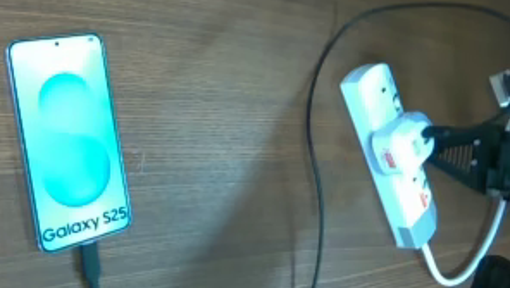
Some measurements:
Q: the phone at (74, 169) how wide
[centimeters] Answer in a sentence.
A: For the phone at (74, 169), the width is 6.7 centimeters.
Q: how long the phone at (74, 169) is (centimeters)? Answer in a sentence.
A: The actual length of the phone at (74, 169) is close to 14.2 centimeters.
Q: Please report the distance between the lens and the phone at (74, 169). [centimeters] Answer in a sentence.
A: The estimated depth of the phone at (74, 169) from the camera is 38.6 centimeters.
